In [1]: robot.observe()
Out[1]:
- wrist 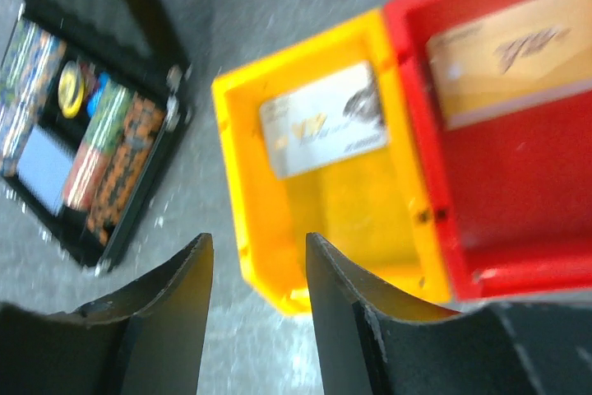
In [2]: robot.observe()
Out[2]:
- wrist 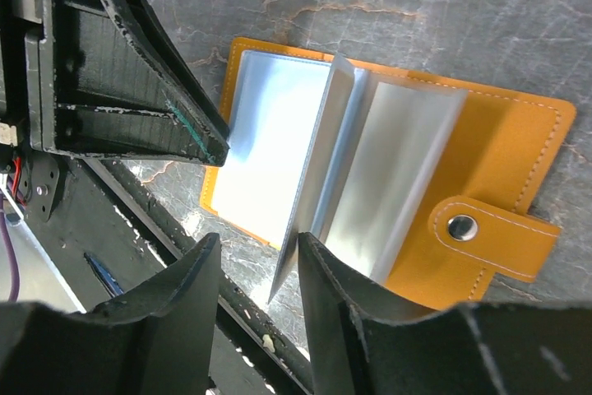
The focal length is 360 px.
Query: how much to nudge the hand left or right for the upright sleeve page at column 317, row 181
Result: Right 25 mm
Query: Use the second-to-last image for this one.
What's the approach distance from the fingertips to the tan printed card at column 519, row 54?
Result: 114 mm
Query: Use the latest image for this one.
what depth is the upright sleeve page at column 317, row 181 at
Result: 152 mm
